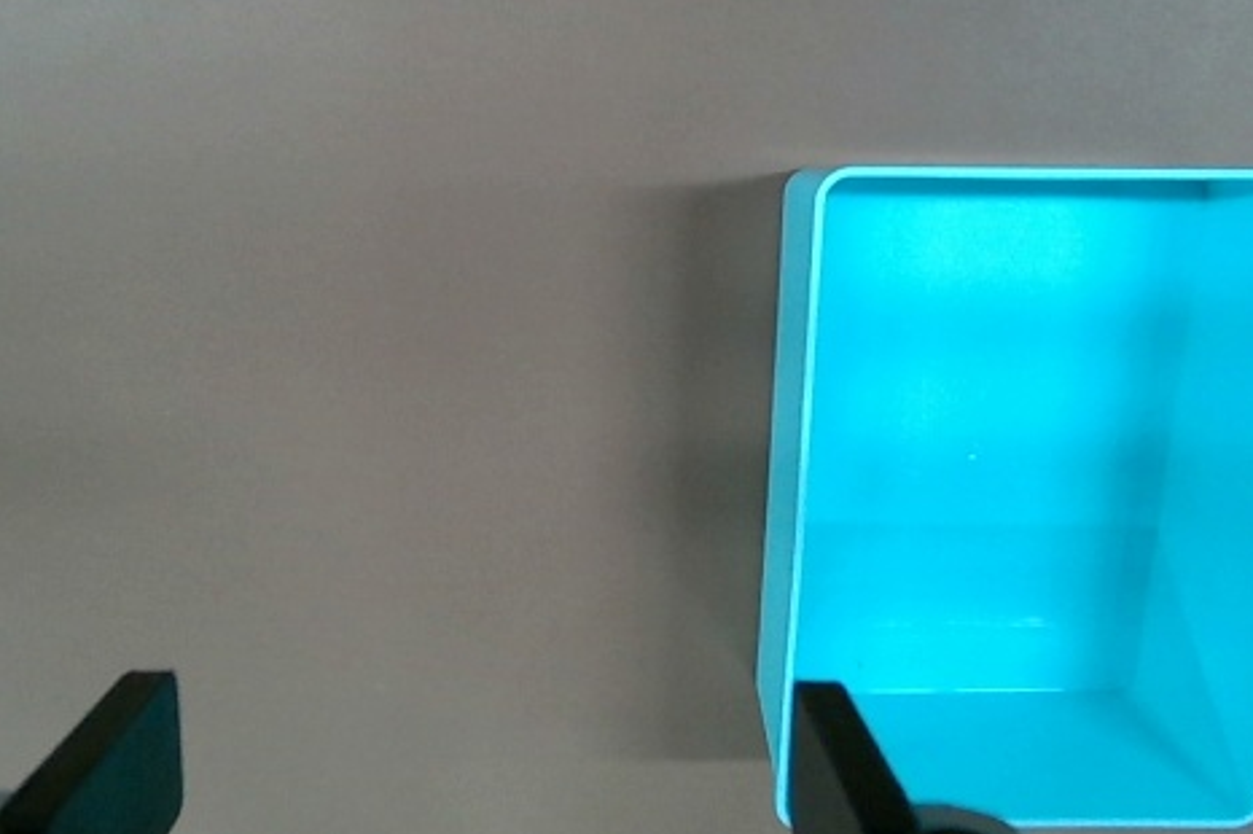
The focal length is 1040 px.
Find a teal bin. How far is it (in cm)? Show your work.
Position in the image: (1060, 383)
Edge pixels: (1057, 824), (1076, 170)
Apparent size = sqrt((1076 - 1057)^2 + (824 - 170)^2) = 654 px
Actual size ≈ 32.6 cm
Depth = focal length * actual size / apparent size = 1040 * 32.6 / 654 = 51.8 cm
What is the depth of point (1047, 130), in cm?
52.8
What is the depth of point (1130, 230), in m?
0.541
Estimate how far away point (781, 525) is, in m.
0.525
